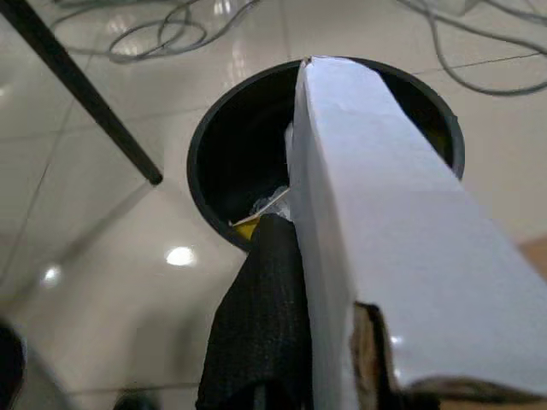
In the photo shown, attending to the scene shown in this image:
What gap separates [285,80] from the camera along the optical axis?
1.276 ft

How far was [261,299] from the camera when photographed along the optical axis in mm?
59

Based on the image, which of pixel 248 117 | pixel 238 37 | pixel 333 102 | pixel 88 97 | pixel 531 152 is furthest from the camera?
pixel 238 37

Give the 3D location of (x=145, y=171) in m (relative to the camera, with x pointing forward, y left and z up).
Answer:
(0.626, 0.231, 0.058)

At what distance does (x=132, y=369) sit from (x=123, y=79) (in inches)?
27.06

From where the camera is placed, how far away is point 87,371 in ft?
1.654

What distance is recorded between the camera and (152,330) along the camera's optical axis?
1.695ft

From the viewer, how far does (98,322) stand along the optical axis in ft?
1.776

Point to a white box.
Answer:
(377, 206)

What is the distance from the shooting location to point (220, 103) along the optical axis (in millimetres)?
367

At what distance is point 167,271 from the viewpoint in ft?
1.860

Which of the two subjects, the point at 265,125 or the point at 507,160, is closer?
the point at 265,125

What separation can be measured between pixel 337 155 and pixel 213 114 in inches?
12.53

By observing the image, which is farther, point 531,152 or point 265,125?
point 531,152

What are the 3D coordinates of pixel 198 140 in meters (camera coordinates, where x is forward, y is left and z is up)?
(0.346, 0.074, 0.063)

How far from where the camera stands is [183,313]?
20.60 inches

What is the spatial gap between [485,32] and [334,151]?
2.907 ft

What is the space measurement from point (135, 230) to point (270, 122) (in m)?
0.347
